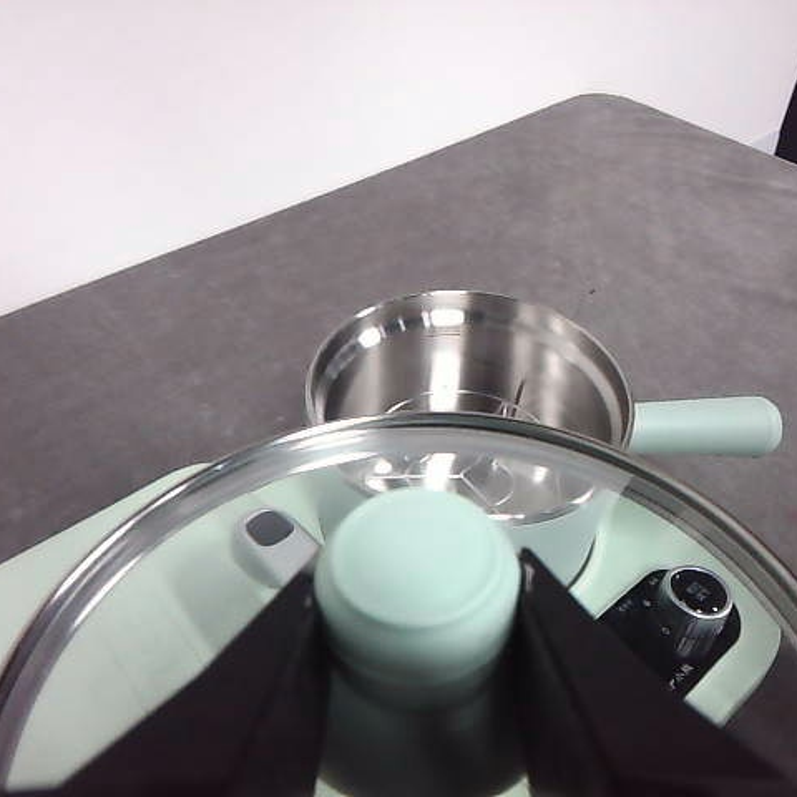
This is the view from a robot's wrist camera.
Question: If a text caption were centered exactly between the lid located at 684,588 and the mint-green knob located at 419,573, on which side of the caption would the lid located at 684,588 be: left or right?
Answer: Right.

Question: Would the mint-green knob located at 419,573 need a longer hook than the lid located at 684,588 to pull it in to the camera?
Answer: No.

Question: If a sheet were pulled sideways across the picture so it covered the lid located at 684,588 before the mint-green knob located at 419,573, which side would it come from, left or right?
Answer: Right.

